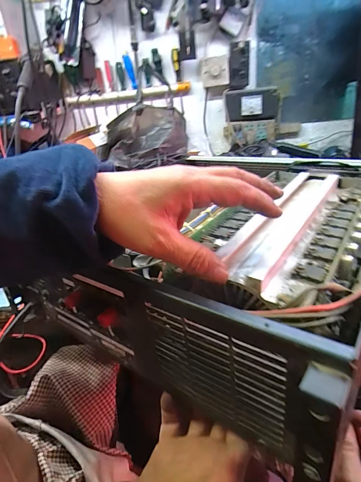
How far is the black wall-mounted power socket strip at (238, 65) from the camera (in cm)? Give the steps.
Edge pixels: (239, 40), (238, 89)
True size ≈ 16.1 cm
Apparent size = √((239 − 238)² + (89 − 40)²) = 49 px
Focal length ≈ 310 px
Distance from the camera = focal length × true size / apparent size = 310 × 16.1 / 49 = 101.9 cm
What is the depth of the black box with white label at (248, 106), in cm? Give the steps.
Edge pixels: (224, 106), (279, 102)
True size ≈ 19.1 cm
Apparent size = √((279 − 224)² + (106 − 102)²) = 55 px
Distance from the camera = focal length × true size / apparent size = 310 × 19.1 / 55 = 107.7 cm
